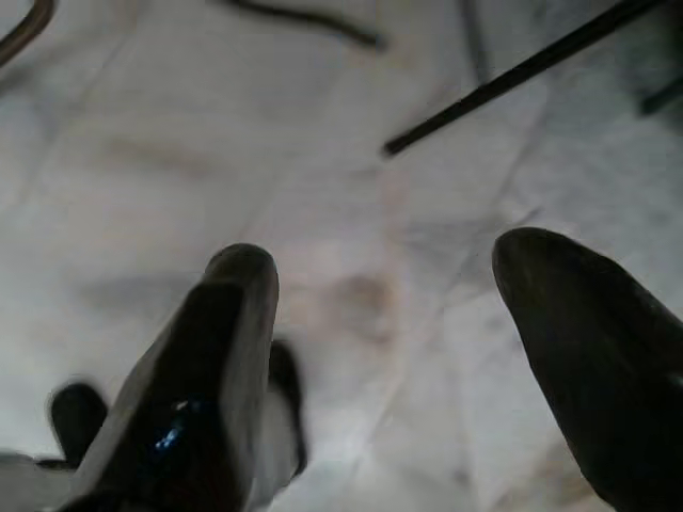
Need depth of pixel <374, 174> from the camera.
Around 647 mm.

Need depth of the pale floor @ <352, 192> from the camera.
Around 643 mm.

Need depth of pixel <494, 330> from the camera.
Around 639 mm.

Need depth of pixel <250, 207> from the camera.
Around 644 mm.

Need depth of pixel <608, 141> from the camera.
Around 803 mm.

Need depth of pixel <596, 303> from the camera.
Around 68 mm.

